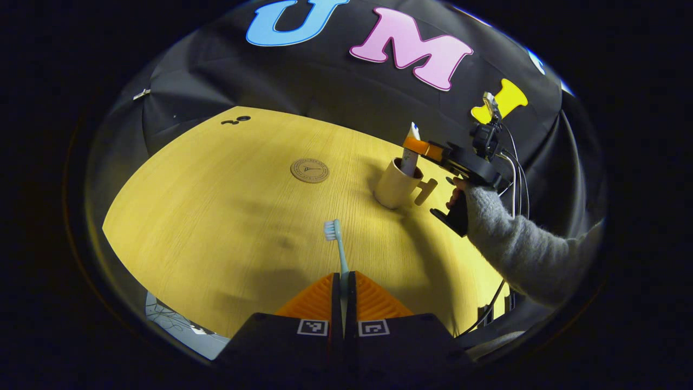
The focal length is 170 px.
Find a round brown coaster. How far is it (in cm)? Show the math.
Position in the image: (310, 170)
Opposite edges: (290, 170), (329, 172)
Apparent span = √((329 - 290)² + (172 - 170)²) = 39 px
True span ≈ 9.7 cm
Depth = focal length · true span / apparent span = 170 · 9.7 / 39 = 42.3 cm
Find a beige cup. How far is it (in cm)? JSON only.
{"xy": [395, 184], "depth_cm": 36.1}
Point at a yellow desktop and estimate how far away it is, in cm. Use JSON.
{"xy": [216, 217], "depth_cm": 25.1}
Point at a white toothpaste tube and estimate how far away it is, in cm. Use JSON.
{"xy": [410, 154], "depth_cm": 33.4}
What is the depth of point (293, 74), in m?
0.426
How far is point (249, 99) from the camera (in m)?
0.514
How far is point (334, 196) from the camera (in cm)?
37.7
